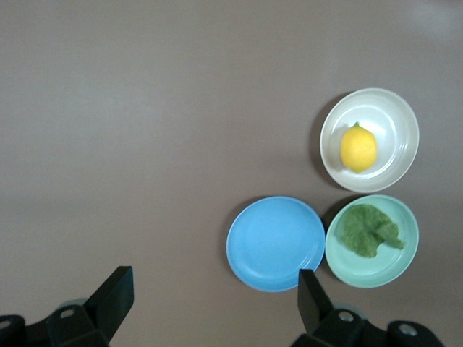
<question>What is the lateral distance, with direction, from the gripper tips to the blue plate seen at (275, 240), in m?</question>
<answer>0.095 m to the right</answer>
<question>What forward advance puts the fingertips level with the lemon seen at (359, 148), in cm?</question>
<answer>approximately 34.0 cm</answer>
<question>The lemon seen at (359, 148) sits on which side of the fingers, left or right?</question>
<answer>right</answer>
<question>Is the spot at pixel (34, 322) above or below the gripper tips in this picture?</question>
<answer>below</answer>
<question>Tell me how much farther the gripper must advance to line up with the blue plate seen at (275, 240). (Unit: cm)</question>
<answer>approximately 39.6 cm</answer>
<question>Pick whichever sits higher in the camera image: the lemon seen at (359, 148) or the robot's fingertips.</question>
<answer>the lemon seen at (359, 148)</answer>
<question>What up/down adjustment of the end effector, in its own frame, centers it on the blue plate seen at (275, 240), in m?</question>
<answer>0.102 m down</answer>
